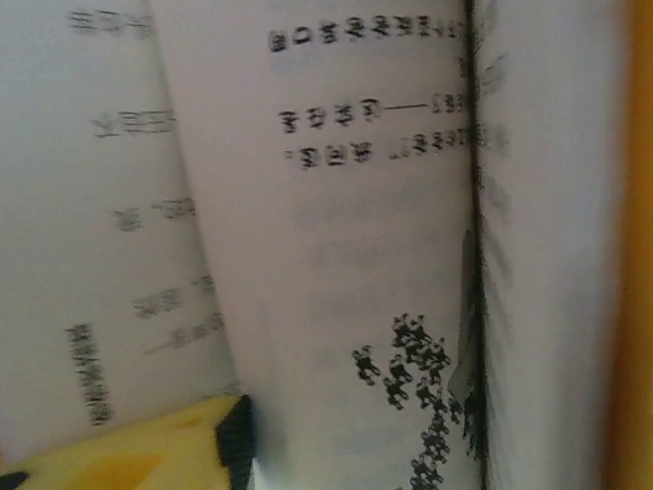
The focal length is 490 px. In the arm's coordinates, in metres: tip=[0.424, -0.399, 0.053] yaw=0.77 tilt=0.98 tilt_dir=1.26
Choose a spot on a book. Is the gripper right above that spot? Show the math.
Book: at (445, 303)
Where the gripper would land: (381, 423)
Gap right in the picture ≈ 0.001 m
Gap up in the picture ≈ 0.024 m
Picture right, in the arm's axes = (cos(yaw), sin(yaw)) = (cos(0.77), sin(0.77)) = (0.718, 0.696)
Picture up, in the arm's axes = (-sin(yaw), cos(yaw)) = (-0.696, 0.718)
Move = gap right · picture right + gap up · picture up = 0.001 · (0.718, 0.696) + 0.024 · (-0.696, 0.718) = (-0.016, 0.018) m
New position = tip + move = (0.424, -0.399) + (-0.016, 0.018) = (0.408, -0.381) m
Length of the move = √((-0.016)² + 0.018²) = 0.024 m
Lined up (within 0.02 m)? 0.024 ≥ 0.02, so no
